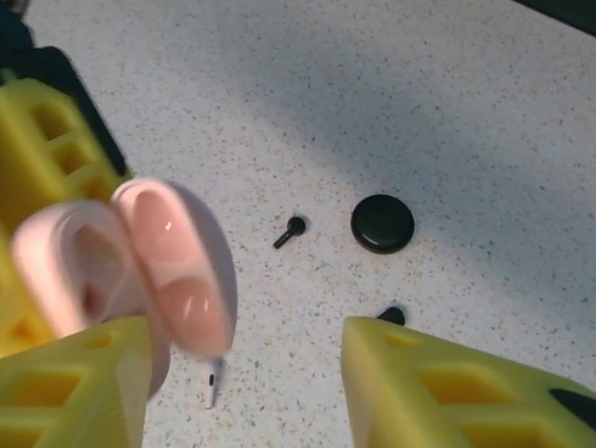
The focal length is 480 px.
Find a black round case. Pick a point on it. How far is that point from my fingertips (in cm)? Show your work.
Where the fingertips would meet: pixel (246, 340), depth: about 9.3 cm
Black round case: pixel (383, 223), depth: about 37.5 cm
Ahead = object depth - fingertip depth = 37.5 - 9.3 = 28.2 cm
Right of the fingertips: about 11.3 cm
Down from the fingertips: about 1.3 cm
Total distance = sqrt(ahead^2 + right^2 + down^2) = sqrt(28.2^2 + 11.3^2 + 1.3^2) = 30.4 cm
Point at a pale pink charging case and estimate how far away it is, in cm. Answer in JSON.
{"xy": [79, 274], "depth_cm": 9.7}
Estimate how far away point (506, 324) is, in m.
0.346
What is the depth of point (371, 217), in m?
0.379
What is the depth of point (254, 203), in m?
0.415
